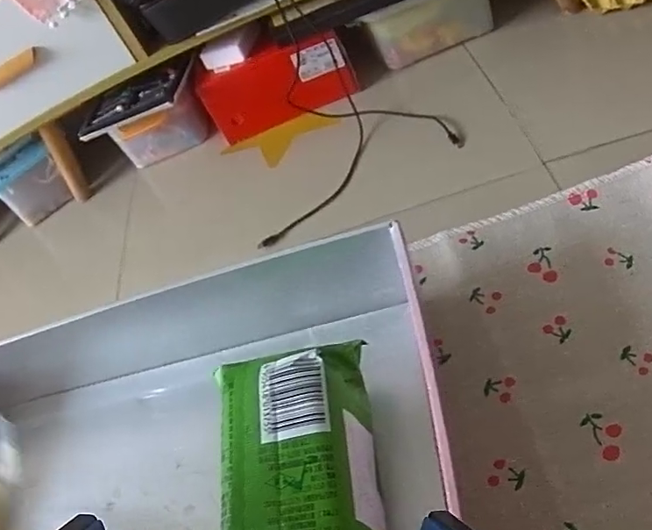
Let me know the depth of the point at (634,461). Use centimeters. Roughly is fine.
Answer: The camera sees the point at (634,461) at a depth of 19cm.
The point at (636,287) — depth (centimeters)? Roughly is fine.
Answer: Along the camera's viewing axis, the point at (636,287) is 23cm out.
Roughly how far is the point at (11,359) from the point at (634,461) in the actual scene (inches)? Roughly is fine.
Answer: A straight line from the point at (11,359) to the point at (634,461) would be 10in long.
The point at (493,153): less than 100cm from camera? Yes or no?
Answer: yes
